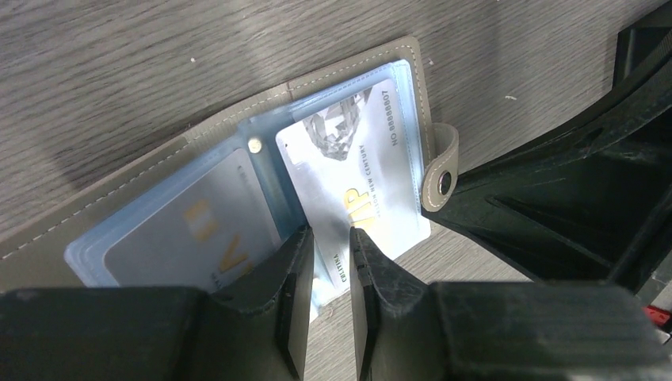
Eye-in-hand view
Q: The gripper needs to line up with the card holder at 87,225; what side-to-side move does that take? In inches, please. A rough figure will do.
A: 3 in left.
